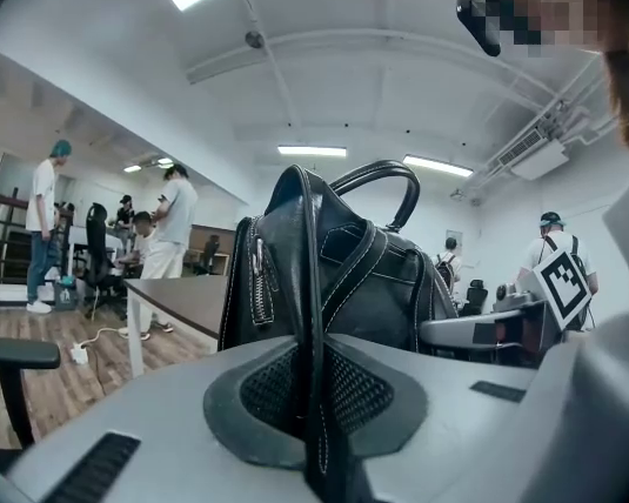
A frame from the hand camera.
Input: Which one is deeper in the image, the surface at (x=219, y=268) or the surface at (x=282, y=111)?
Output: surface at (x=219, y=268)
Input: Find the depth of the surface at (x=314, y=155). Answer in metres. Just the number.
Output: 3.69
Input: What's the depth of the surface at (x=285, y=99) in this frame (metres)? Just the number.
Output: 2.24
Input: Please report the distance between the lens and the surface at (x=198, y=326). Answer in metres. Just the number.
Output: 0.50
